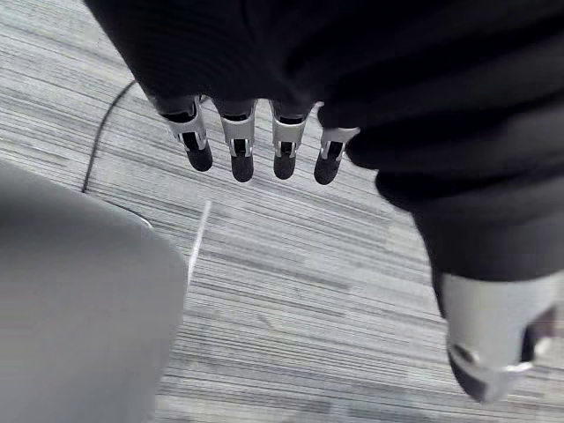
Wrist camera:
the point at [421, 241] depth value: 30.0 inches.
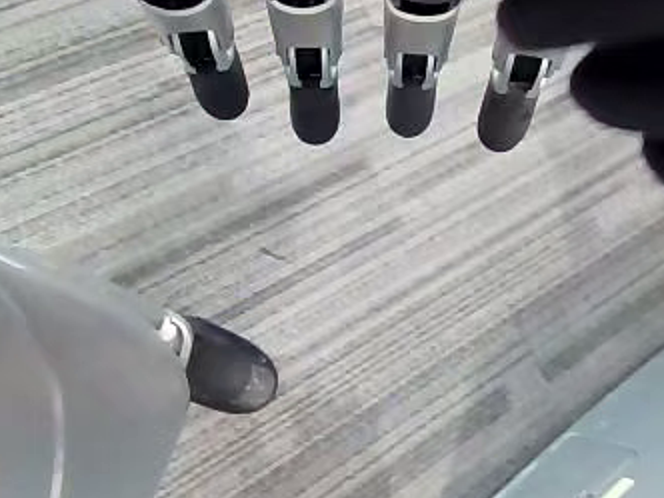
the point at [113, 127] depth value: 22.1 inches.
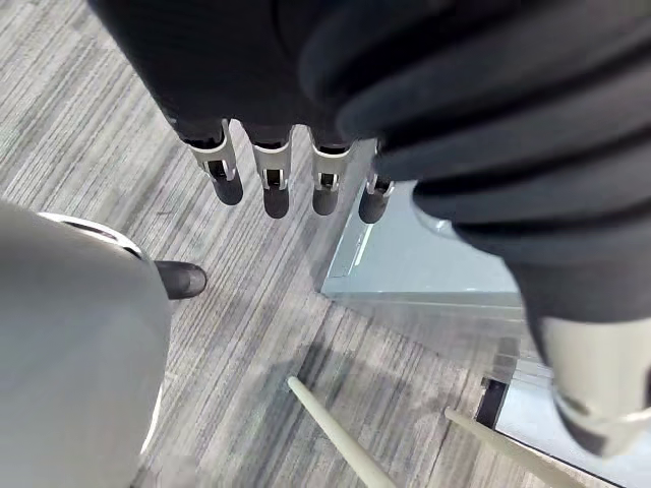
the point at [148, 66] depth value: 2.9 inches.
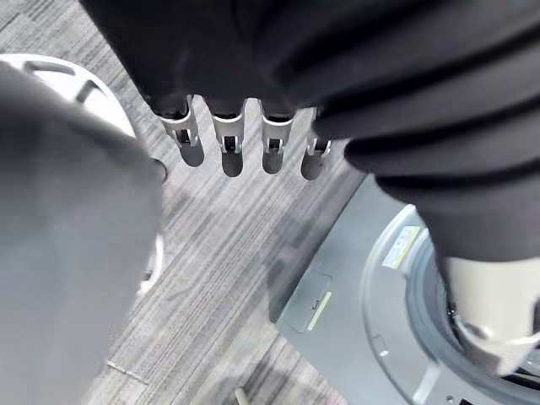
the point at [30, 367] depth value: 3.1 inches.
